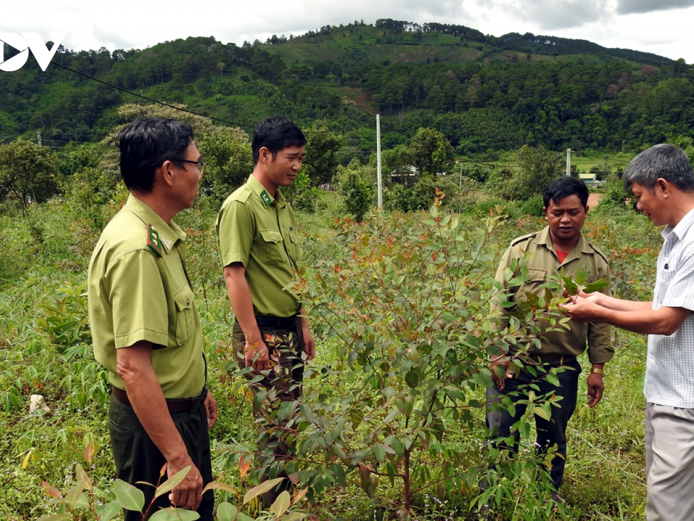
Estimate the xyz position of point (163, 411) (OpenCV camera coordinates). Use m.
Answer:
(-0.46, 0.38, 1.39)

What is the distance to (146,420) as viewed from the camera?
1.37 meters

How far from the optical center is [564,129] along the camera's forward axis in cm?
5759

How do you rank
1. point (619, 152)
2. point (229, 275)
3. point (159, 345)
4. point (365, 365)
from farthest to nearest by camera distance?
1. point (619, 152)
2. point (229, 275)
3. point (365, 365)
4. point (159, 345)

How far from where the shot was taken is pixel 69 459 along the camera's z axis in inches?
113

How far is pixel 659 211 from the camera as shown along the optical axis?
1.67 metres

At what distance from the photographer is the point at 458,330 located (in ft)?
5.30

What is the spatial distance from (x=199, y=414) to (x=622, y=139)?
60.0 meters

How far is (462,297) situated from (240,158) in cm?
1794

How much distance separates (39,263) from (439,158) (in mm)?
25661

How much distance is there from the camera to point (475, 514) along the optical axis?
2.31 m

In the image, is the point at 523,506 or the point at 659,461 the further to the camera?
the point at 523,506

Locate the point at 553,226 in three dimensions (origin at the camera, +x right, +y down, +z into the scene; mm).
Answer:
(902, -151, 2291)

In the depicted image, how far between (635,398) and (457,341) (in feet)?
8.26

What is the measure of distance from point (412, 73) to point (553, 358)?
3256 inches

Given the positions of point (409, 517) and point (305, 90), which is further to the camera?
point (305, 90)

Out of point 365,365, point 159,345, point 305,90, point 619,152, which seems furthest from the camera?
point 305,90

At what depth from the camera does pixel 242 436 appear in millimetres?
3020

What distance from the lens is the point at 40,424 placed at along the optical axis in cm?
318

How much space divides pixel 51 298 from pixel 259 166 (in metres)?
3.37

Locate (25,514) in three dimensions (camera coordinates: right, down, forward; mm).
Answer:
(-1427, 1131, 2493)

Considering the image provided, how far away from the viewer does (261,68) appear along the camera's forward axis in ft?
264

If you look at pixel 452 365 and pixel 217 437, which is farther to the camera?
pixel 217 437
